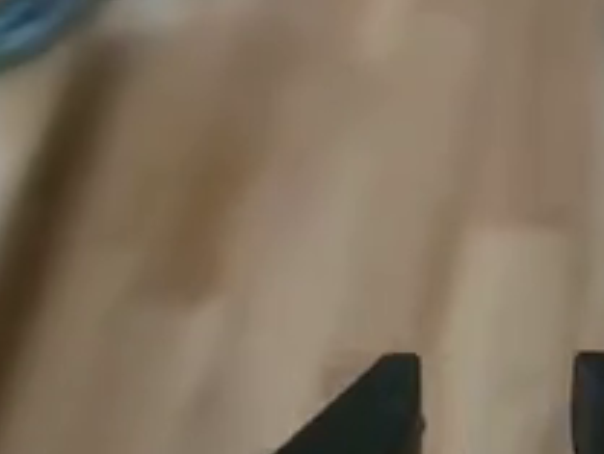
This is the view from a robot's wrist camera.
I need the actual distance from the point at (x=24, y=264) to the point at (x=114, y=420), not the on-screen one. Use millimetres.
89mm.

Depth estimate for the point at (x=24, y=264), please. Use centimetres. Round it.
38cm.

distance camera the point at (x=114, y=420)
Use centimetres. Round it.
32cm.

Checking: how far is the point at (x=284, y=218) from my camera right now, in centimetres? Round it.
35cm.

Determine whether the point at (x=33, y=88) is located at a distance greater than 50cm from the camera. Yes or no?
No.

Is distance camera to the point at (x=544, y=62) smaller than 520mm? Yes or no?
Yes.

